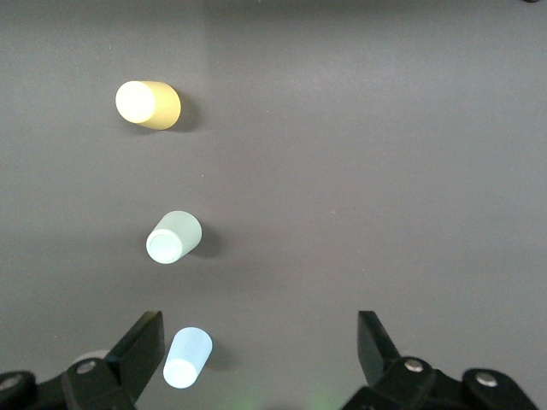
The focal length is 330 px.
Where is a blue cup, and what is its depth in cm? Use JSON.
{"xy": [187, 358], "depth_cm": 55.0}
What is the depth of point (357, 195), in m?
0.567
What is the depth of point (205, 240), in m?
0.590
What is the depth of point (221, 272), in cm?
60.4
